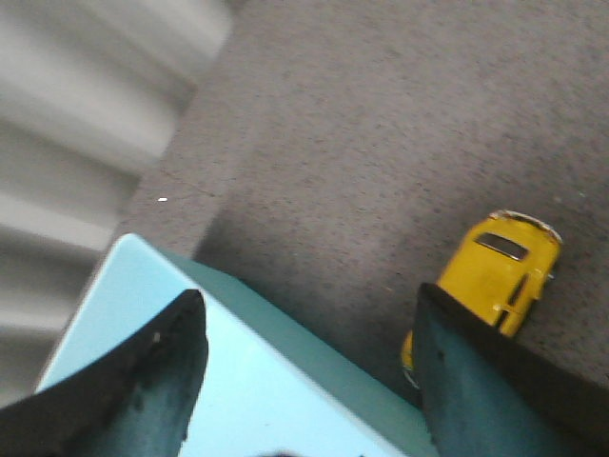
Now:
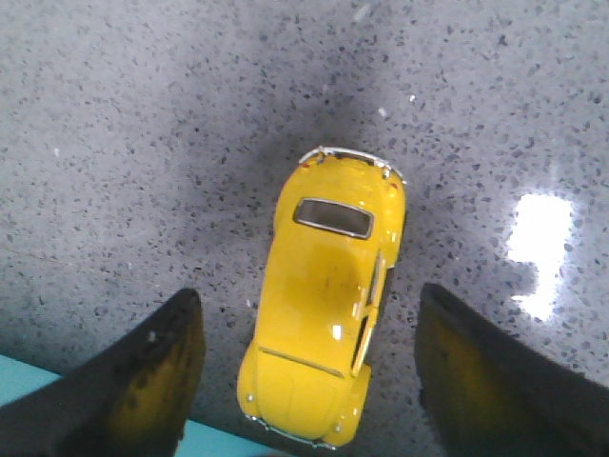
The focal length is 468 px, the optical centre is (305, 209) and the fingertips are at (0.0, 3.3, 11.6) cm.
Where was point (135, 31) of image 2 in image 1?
[409, 131]
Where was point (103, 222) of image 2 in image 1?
[349, 232]
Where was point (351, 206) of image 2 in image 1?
[516, 242]
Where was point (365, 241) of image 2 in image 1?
[519, 262]
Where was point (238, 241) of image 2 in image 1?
[430, 261]
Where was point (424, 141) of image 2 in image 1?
[584, 223]
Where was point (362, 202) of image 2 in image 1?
[524, 242]
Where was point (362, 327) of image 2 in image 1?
[501, 316]
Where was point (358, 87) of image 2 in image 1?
[544, 182]
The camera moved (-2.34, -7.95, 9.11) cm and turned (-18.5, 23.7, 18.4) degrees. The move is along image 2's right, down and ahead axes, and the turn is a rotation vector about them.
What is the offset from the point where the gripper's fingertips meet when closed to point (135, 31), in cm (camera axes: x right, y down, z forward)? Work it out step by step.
In image 1: (409, 131)
Lens distortion: small
Without the rotation = (409, 131) rotated by (18.5, -23.7, -18.4) degrees = (154, -41)
Shift in y = -41 - 31 = -72 px
Pixels from centre = -41 - 209 = -250 px
Depth = (focal length * move down - pixels from centre * move ahead) / shift = (468 * (-7.95) - (-250) * 9.11) / (-72) = (-3720.6 - (-2277.5)) / (-72) = -1443.1 / (-72) = 20.0 cm
Right of the camera = (x - centre x) * depth / focal length = (135 - 305) * 20.0 / 468 = -7.3 cm
Down from the camera = (y - centre y) * depth / focal length = (31 - 209) * 20.0 / 468 = -7.6 cm
From the fingertips = (right, down, depth) - fingertips = (-7.3, -7.6, 20.0) - (0.0, 3.3, 11.6) = (-7.3, -10.9, 8.4) cm
Between the fingers? no
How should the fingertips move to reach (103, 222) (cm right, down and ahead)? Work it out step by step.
In image 1: (349, 232)
Lens distortion: small
Without the rotation = (349, 232) rotated by (18.5, -23.7, -18.4) degrees = (129, 92)
Shift in y = 92 - 222 = -130 px
Pixels from centre = 92 - 209 = -117 px
Depth = (focal length * move down - pixels from centre * move ahead) / shift = (468 * (-7.95) - (-117) * 9.11) / (-130) = (-3720.6 - (-1065.87)) / (-130) = -2654.73 / (-130) = 20.4 cm
Right of the camera = (x - centre x) * depth / focal length = (103 - 305) * 20.4 / 468 = -8.8 cm
Down from the camera = (y - centre y) * depth / focal length = (222 - 209) * 20.4 / 468 = 0.6 cm
From the fingertips = (right, down, depth) - fingertips = (-8.8, 0.6, 20.4) - (0.0, 3.3, 11.6) = (-8.8, -2.7, 8.8) cm
Between the fingers? no
